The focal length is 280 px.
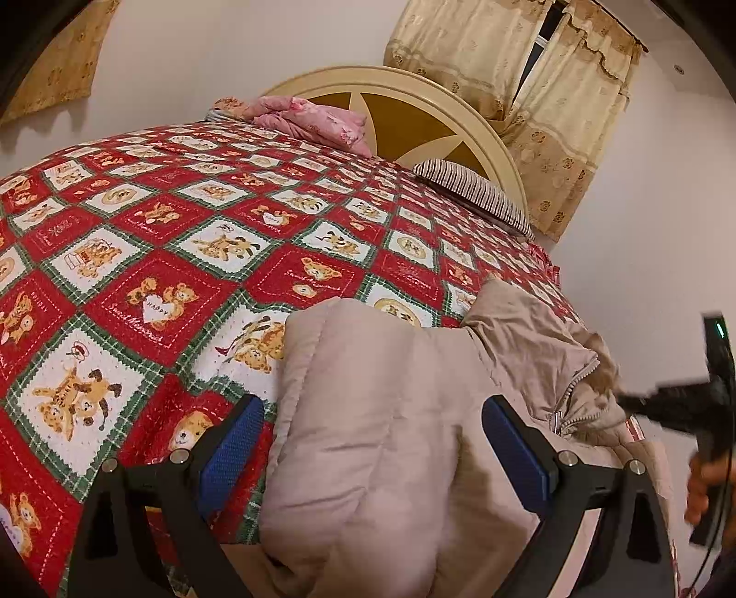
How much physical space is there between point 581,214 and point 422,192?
1250 millimetres

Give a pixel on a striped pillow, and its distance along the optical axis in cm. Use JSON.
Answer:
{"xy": [474, 193], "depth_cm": 109.7}

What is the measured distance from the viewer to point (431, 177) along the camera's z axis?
1073 mm

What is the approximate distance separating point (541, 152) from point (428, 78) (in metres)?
0.768

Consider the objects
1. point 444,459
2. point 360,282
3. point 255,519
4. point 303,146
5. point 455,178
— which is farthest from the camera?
point 455,178

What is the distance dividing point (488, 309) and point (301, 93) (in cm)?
162.8

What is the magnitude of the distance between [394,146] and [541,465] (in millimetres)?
1593

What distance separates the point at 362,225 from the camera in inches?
15.48

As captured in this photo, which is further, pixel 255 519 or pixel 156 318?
pixel 156 318

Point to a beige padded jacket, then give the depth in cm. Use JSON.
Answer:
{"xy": [391, 413], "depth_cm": 12.8}

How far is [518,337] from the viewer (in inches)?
9.56

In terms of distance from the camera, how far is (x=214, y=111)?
108.1 centimetres

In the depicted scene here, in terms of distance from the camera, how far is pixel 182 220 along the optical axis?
230 millimetres

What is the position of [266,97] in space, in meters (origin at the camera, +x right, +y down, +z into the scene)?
(-0.452, -0.948, 0.892)

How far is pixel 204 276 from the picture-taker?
7.62 inches

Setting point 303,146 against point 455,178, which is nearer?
point 303,146

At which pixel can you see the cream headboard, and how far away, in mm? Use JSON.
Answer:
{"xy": [414, 91], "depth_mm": 1130}

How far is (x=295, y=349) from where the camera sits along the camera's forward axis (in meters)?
0.146

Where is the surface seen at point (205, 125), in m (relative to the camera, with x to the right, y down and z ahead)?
(-0.566, -0.654, 0.681)

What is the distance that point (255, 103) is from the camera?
0.899 m
